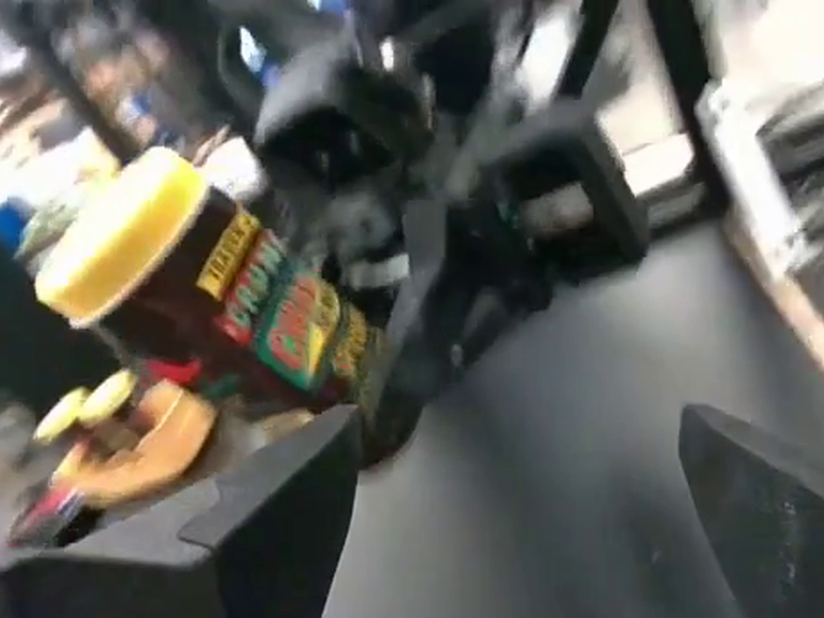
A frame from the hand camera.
sideways move to the spice jar near (168, 268) = 7.8 centimetres to the left
wrist frame vert delta from the gripper's centerline to the yellow lid near (133, 222) = 3.4 centimetres up
forward reach from fingertips to the spice jar near (168, 268) = 3.0 centimetres
gripper advance to level with the yellow lid near (133, 222) = 3.0 centimetres
L/R offset from the gripper to the yellow lid near (133, 222) = 8.4 centimetres to the left
Wrist-cam up/down from the gripper's centerline toward the spice jar near (168, 268) = up
